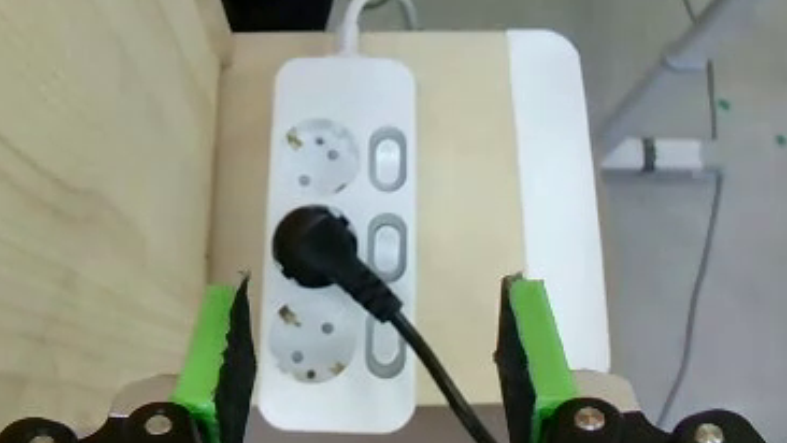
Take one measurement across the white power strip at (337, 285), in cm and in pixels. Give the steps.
Physical size ≈ 17.7 cm
Opposite edges: (335, 431), (342, 57)
Apparent size = sqrt((342 - 335)^2 + (431 - 57)^2) = 374 px
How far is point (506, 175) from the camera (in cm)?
40.1
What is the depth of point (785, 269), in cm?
131.0
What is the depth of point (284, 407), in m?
0.318
